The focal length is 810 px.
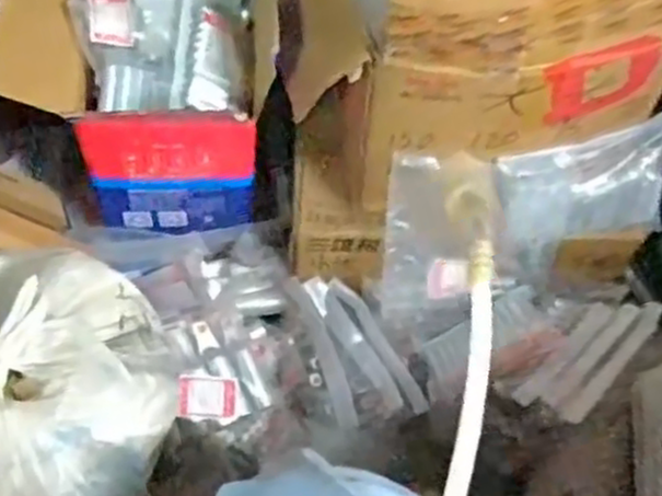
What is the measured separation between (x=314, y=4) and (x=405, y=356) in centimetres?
43.7

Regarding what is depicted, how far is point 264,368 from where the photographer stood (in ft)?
3.479

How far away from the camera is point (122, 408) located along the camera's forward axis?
0.605 meters

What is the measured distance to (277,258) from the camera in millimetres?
1081

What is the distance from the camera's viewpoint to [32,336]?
60.3 centimetres

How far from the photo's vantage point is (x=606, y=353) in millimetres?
930

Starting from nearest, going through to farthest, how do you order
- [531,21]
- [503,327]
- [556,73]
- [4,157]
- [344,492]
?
[344,492]
[531,21]
[556,73]
[503,327]
[4,157]

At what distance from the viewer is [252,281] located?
1106mm

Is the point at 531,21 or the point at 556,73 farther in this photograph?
the point at 556,73

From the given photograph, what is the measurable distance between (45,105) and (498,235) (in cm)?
53.5

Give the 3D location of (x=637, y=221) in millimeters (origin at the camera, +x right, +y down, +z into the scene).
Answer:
(360, -30, 1034)

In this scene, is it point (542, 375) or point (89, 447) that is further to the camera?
point (542, 375)

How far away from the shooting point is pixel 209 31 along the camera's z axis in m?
0.934

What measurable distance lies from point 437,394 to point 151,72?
1.670 feet

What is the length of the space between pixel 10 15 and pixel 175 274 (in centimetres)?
38.6

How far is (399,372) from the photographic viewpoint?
1.006m

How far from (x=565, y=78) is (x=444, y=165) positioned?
0.147m

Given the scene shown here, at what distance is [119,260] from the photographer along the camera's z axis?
42.31 inches

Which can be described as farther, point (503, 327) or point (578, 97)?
point (503, 327)

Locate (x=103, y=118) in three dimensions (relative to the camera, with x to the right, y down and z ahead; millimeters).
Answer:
(-254, -144, 890)

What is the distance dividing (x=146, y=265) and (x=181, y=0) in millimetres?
344

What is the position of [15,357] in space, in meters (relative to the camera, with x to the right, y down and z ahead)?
(-0.240, 0.083, 0.593)

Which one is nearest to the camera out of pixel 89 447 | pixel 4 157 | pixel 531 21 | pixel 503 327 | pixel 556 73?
pixel 89 447
